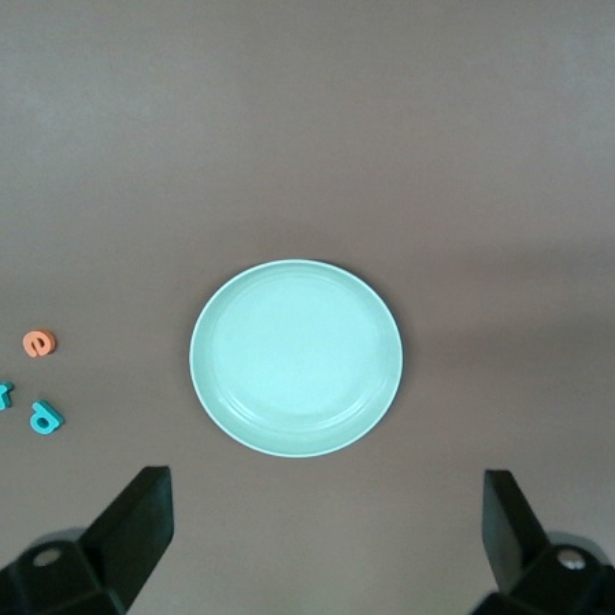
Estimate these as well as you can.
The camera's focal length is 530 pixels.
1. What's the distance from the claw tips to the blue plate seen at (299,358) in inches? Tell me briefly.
14.2 in.
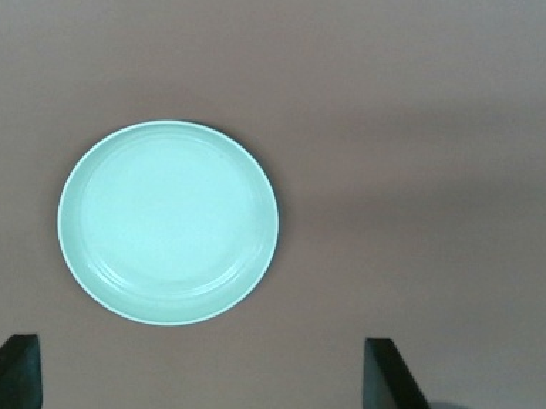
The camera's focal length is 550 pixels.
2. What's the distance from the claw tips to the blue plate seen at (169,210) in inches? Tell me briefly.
14.1 in.
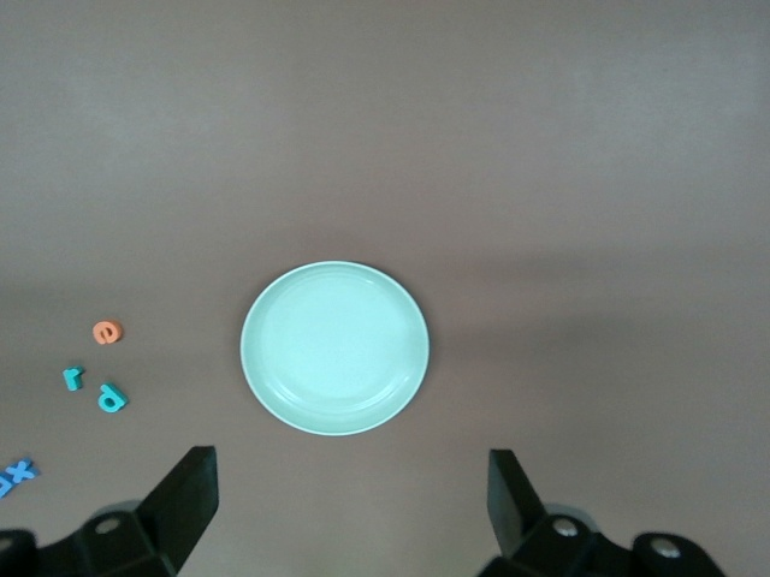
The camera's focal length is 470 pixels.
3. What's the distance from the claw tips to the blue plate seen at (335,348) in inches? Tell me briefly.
14.0 in.
